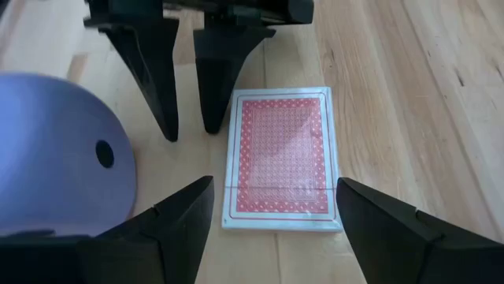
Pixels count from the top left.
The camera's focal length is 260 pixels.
How far is the pink-backed card deck displaced sideways from the gripper fingers? Answer in inches. Use a full sentence.
=> With respect to the gripper tips, the lateral displacement of the pink-backed card deck is 0.4 inches to the right.
how much further forward from the jaw tips to the pink-backed card deck
Answer in inches. Use a full sentence.
=> In the gripper's forward direction, the gap from the tips to the pink-backed card deck measures 2.4 inches.
